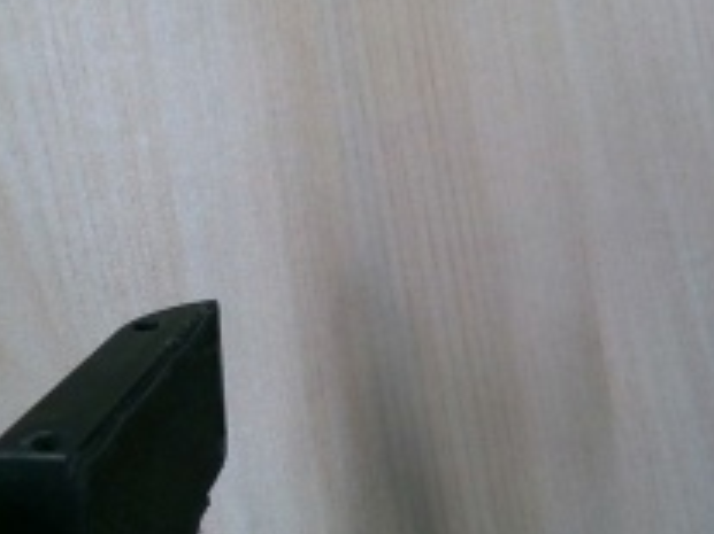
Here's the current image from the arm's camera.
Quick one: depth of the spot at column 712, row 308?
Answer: 5.4 inches
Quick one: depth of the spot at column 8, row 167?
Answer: 5.8 inches
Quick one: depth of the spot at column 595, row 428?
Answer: 5.4 inches
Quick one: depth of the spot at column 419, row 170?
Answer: 5.6 inches
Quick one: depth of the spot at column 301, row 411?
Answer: 5.6 inches
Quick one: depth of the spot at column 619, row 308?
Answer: 5.5 inches
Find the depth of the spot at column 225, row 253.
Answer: 5.7 inches
